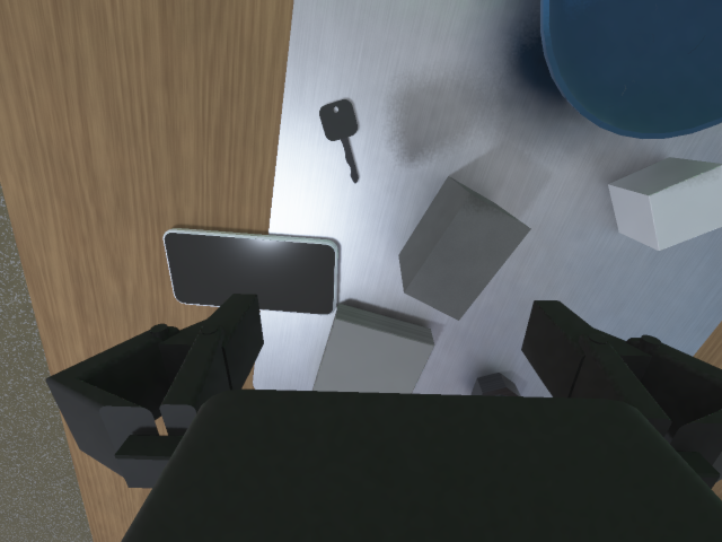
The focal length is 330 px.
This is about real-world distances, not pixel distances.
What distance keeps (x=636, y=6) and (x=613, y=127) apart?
0.086 metres

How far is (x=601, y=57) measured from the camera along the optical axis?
215 mm

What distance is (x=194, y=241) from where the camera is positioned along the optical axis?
0.278 metres

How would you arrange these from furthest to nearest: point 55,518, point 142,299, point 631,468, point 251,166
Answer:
1. point 55,518
2. point 142,299
3. point 251,166
4. point 631,468

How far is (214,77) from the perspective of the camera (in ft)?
0.776

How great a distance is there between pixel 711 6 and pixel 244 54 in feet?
0.958

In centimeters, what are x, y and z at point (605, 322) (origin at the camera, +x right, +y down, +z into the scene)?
(22.0, 4.6, 29.9)

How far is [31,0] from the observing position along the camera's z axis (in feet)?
0.732

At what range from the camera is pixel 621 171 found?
247 mm

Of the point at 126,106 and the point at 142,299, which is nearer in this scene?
the point at 126,106

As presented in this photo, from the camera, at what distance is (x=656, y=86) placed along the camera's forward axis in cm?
21.2

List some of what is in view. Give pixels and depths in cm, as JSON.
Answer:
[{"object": "cube", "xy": [669, 201], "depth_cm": 21.3}, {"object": "block", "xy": [457, 248], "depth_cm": 20.6}, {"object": "phone", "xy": [253, 269], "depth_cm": 28.6}, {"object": "key", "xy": [341, 128], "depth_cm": 24.1}, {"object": "nut", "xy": [494, 386], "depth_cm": 31.5}, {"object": "box", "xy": [372, 353], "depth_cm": 29.4}]

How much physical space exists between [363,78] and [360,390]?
0.845 feet

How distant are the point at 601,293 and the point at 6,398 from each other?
1.867 metres

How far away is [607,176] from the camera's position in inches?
9.79

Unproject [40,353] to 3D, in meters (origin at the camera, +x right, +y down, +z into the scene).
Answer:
(-1.107, 0.286, 1.149)

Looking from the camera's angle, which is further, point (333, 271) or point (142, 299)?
point (142, 299)

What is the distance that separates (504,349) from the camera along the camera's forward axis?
317 millimetres
